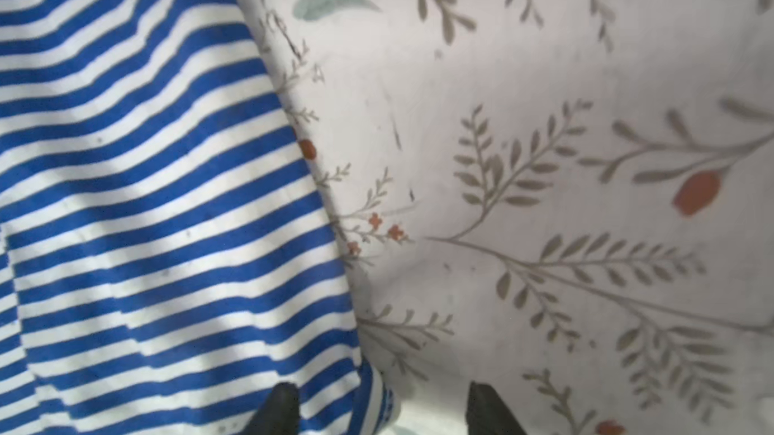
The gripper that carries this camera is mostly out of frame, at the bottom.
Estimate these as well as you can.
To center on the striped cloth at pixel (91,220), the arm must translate left.
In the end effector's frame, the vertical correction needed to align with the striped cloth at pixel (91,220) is 2.8 centimeters up.
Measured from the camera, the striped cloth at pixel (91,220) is 11.9 centimeters away.
